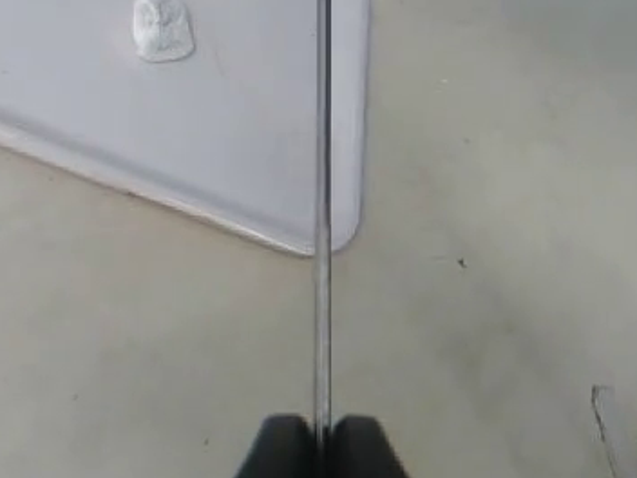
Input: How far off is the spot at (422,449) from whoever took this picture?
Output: ~358 mm
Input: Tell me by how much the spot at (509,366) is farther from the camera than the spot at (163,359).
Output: ~109 mm
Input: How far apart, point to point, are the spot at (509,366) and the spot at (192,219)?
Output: ~170 mm
